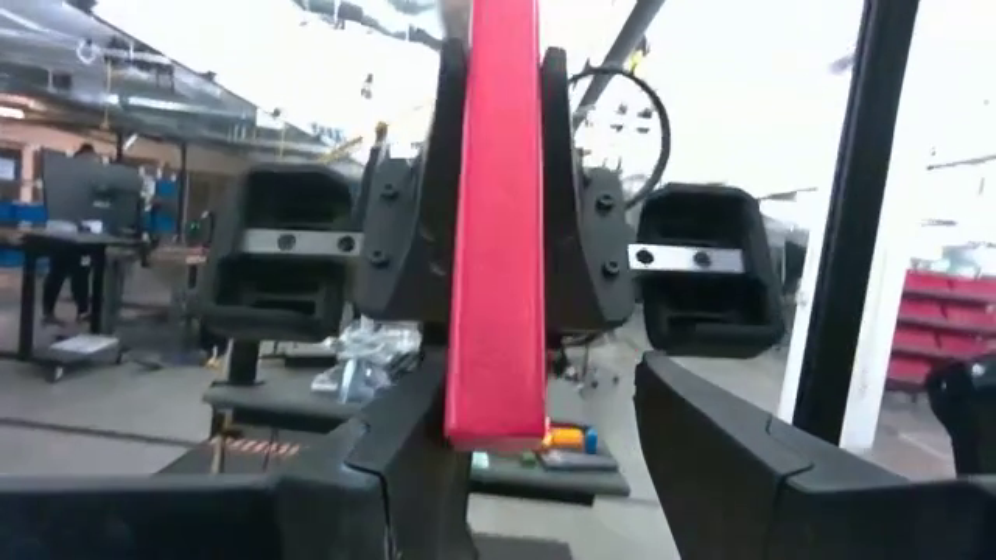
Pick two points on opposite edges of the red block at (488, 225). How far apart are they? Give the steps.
True size ≈ 1.5 cm
Edges: (458, 225), (542, 225)
Size in pixels = 542 - 458 = 84 px
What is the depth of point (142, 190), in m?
3.865
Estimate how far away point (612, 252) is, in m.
0.155
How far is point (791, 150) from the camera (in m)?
3.866
